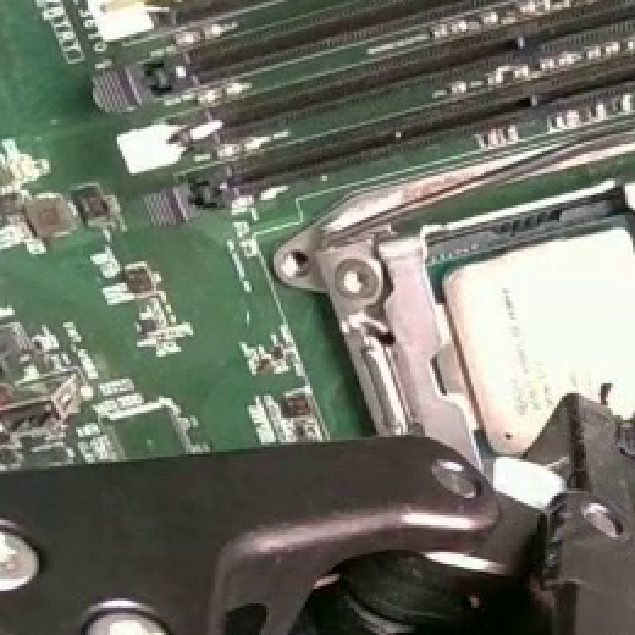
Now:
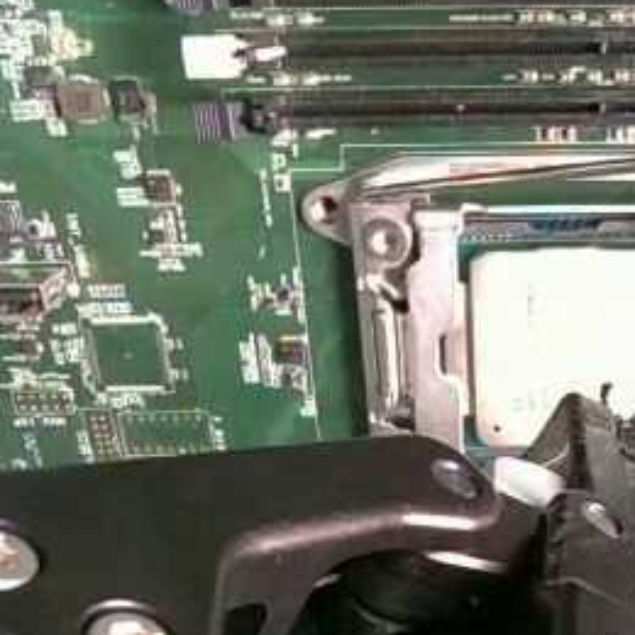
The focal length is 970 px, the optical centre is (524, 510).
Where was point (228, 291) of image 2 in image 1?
[225, 362]
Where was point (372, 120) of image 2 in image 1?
[318, 168]
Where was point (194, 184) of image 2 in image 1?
[170, 269]
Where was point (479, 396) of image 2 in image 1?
[484, 408]
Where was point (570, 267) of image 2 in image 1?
[541, 263]
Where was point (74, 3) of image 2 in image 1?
[22, 129]
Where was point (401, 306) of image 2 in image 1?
[388, 338]
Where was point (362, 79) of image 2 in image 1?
[299, 131]
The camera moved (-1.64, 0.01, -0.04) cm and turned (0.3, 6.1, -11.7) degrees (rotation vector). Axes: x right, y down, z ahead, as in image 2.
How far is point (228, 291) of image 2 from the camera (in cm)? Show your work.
In image 1: (225, 362)
Lens distortion: small
Corrected for the turn = (225, 362) rotated by (-0.3, -6.1, 11.7) degrees = (147, 291)
Parallax in x = 147 − 228 = -81 px
Pixels from centre = 147 − 524 = -377 px
Depth = (focal length × move right − pixels from centre × move ahead) / parallax = (970 × (-1.64) − (-377) × (-0.04)) / (-81) = (-1590.8 − 15.08) / (-81) = -1605.88 / (-81) = 19.8 cm
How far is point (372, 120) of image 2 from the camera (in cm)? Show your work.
In image 1: (318, 168)
Lens distortion: small
Corrected for the turn = (318, 168) rotated by (-0.3, -6.1, 11.7) degrees = (284, 119)
Parallax in x = 284 − 372 = -88 px
Pixels from centre = 284 − 524 = -240 px
Depth = (focal length × move right − pixels from centre × move ahead) / parallax = (970 × (-1.64) − (-240) × (-0.04)) / (-88) = (-1590.8 − 9.6) / (-88) = -1600.4 / (-88) = 18.2 cm
